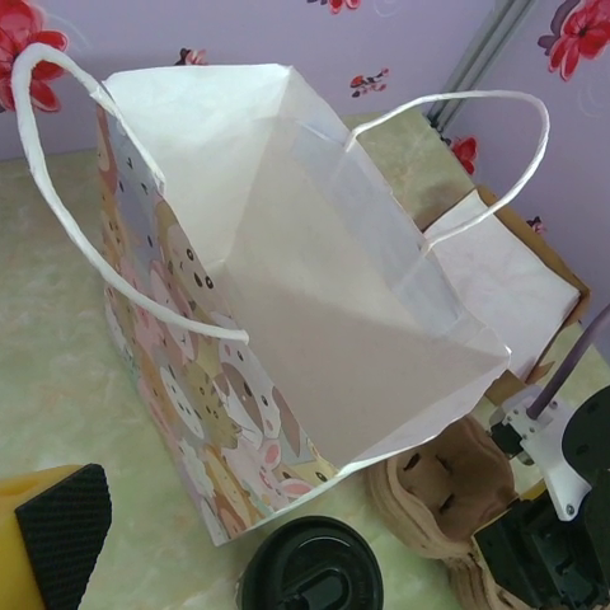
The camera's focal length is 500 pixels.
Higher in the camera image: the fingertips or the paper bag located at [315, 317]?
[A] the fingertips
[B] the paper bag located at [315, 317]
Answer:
B
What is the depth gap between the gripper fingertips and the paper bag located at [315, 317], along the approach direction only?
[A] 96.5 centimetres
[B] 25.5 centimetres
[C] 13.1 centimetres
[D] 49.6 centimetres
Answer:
B
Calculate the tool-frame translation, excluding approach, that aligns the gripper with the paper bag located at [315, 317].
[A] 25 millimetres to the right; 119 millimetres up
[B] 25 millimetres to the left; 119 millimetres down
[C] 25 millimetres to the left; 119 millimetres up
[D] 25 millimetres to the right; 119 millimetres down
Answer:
B
